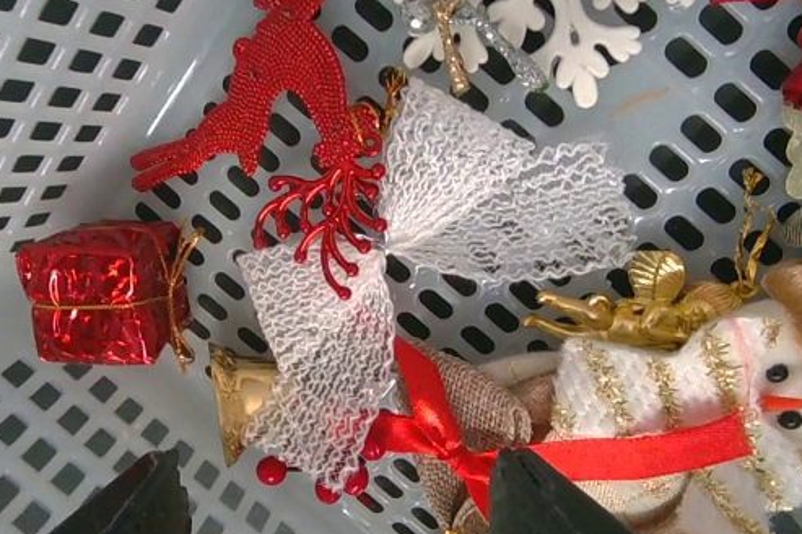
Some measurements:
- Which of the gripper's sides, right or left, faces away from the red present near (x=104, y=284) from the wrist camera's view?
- right
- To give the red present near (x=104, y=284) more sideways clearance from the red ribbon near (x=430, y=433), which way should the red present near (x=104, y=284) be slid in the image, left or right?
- left
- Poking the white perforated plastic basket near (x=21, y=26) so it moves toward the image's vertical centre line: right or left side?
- left
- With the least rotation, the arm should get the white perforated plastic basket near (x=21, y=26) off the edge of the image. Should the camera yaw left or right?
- right
